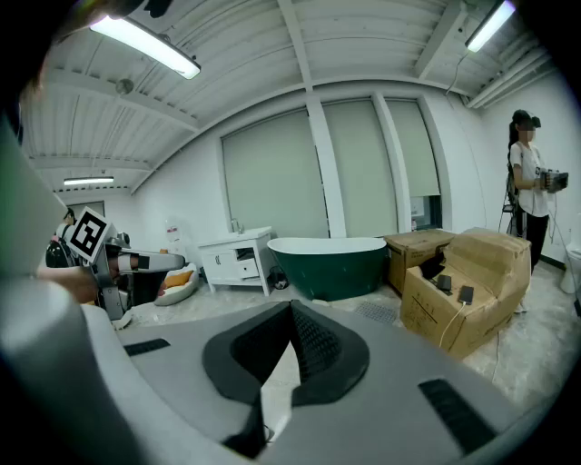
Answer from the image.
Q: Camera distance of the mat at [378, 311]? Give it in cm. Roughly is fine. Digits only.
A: 99
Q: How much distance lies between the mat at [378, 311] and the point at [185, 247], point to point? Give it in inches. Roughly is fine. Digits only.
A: 129
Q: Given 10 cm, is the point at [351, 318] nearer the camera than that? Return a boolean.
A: True
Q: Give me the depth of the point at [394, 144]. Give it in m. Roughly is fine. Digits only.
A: 1.34
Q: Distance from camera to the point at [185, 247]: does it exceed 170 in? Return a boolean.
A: False
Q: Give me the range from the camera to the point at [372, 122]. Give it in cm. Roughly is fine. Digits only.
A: 148
